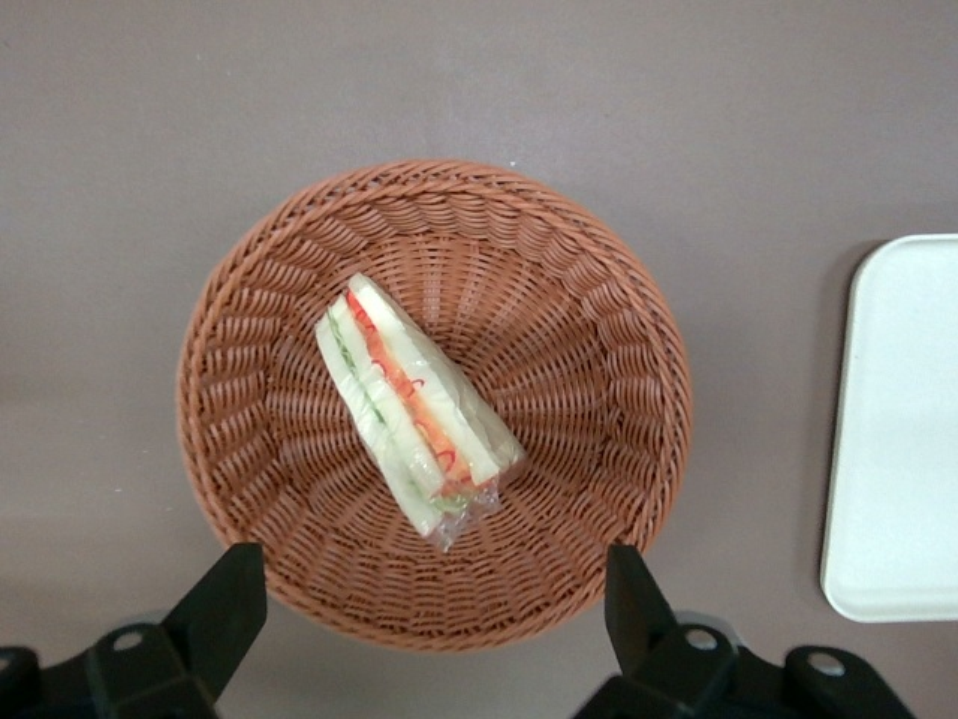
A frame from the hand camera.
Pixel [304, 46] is 0 centimetres above the tabletop.
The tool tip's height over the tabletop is 22 centimetres.
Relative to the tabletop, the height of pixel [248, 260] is 6 centimetres.
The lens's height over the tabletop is 37 centimetres.
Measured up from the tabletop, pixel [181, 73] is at 0 centimetres.
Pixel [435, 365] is 9 centimetres above the tabletop.
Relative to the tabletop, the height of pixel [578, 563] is 4 centimetres.
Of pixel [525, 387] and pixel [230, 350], pixel [525, 387] is lower.
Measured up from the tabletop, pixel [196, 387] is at 6 centimetres.
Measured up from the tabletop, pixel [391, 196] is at 6 centimetres.
